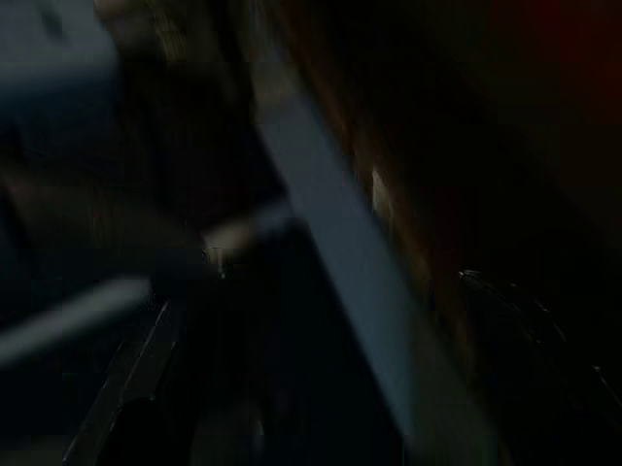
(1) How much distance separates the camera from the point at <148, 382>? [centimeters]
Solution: approx. 6.6 centimeters
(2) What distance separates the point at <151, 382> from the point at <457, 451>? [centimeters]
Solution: approx. 9.0 centimeters
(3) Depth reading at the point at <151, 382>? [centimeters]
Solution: approx. 6.6 centimeters
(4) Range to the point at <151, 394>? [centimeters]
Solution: approx. 6.6 centimeters
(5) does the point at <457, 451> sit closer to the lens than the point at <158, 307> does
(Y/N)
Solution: N
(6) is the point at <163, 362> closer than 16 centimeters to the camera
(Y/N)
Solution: Y
